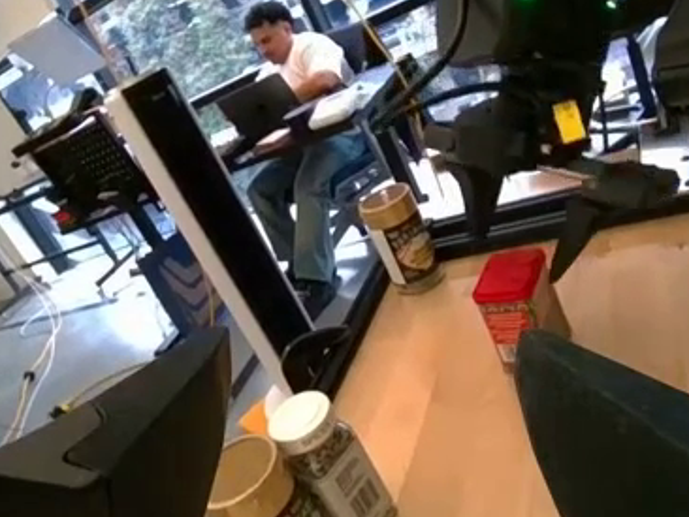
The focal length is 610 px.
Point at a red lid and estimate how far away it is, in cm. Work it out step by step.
Pixel: (511, 275)
Edge pixels: (480, 276), (539, 276)
Size in the image = 539 - 480 = 59 px
Physical size ≈ 4.4 cm
Depth = focal length * physical size / size in the image = 610 * 4.4 / 59 = 45.5 cm
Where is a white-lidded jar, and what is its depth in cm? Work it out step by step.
Pixel: (319, 442)
Edge pixels: (310, 486), (362, 449)
Size in the image = sqrt((362 - 310)^2 + (486 - 449)^2) = 64 px
Physical size ≈ 4.3 cm
Depth = focal length * physical size / size in the image = 610 * 4.3 / 64 = 41.0 cm
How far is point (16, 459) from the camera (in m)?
0.061
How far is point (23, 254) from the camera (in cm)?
450.6
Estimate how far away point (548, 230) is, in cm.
64.1
